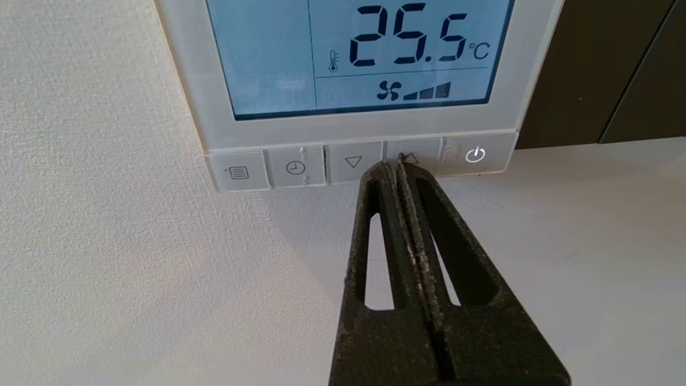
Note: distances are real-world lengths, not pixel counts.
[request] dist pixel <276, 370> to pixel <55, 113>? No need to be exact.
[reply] 175 mm
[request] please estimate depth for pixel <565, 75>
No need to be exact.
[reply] 111 mm
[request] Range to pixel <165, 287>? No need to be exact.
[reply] 176 mm
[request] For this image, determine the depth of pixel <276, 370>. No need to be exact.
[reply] 237 mm
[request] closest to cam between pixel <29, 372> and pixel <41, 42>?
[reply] Pixel <41, 42>
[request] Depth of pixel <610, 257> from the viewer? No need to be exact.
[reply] 191 mm
